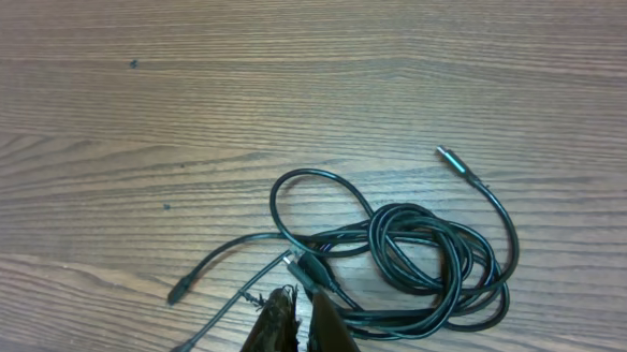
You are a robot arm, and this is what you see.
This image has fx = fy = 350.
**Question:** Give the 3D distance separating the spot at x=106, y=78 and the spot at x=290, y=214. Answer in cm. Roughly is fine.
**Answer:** around 25 cm

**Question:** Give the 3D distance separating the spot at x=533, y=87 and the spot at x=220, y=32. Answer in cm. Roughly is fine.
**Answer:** around 30 cm

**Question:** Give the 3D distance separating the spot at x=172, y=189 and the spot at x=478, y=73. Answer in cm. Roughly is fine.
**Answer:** around 29 cm

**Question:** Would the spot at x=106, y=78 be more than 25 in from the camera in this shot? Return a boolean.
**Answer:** false

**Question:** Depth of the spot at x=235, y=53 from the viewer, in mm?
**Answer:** around 350 mm

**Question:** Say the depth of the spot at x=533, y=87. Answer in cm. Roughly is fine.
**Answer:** around 30 cm

